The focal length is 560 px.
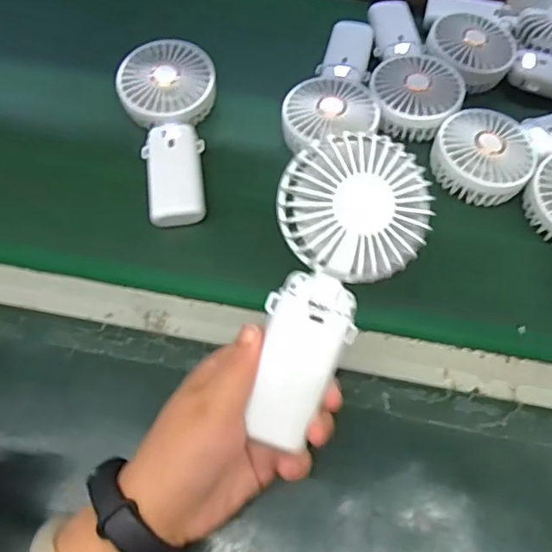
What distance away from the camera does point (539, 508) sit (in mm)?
397

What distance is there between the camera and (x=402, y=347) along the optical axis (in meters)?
0.45

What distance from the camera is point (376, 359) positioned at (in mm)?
437

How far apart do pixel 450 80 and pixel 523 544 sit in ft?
1.26

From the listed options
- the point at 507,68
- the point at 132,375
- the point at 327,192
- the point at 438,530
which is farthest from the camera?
the point at 507,68

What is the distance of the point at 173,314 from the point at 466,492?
0.24 meters

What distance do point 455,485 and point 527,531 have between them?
5.2 centimetres

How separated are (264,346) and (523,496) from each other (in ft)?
0.71

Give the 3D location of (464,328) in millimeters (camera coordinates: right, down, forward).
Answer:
(152, 40, 457)

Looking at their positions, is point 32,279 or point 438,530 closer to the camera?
point 438,530

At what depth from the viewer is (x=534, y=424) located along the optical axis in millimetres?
413

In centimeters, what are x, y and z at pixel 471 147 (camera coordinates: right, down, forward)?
(17.2, -11.4, 47.6)

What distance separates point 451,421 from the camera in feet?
1.37

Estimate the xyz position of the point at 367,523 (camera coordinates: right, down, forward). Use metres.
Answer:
(0.061, 0.158, 0.393)

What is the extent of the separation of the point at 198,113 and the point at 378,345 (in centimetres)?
26.6

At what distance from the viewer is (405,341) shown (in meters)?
0.45

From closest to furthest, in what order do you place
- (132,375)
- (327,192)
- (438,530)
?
1. (327,192)
2. (438,530)
3. (132,375)

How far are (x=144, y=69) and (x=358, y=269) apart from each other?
1.062ft

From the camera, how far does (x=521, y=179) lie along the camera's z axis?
0.47m

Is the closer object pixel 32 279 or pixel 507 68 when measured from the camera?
pixel 32 279

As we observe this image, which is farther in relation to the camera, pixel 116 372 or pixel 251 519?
pixel 116 372

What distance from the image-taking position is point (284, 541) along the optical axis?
392mm

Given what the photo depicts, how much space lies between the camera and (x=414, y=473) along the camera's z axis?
0.40 m
